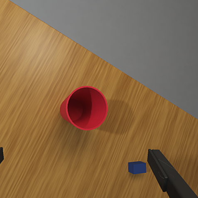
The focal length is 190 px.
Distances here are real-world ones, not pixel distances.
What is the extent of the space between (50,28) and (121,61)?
0.881 metres

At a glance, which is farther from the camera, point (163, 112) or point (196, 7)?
point (196, 7)

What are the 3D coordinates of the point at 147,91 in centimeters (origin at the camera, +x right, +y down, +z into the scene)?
(14.2, -2.2, 56.9)

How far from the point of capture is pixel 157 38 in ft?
4.739

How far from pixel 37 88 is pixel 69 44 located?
13.8 centimetres

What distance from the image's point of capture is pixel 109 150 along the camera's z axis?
50.4 cm

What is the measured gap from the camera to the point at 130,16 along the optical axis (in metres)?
1.362

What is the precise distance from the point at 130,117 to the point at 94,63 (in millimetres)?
177

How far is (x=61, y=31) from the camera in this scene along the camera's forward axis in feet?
3.779

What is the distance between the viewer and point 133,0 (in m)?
1.385

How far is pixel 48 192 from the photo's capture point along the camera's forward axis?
1.425 feet

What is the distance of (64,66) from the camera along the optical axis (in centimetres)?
47.4

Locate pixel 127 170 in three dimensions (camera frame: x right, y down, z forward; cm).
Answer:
(7.5, 19.2, 52.0)

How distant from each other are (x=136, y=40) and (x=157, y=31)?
216 mm

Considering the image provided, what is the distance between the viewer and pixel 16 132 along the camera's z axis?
0.418 m

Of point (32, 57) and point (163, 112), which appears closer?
point (32, 57)
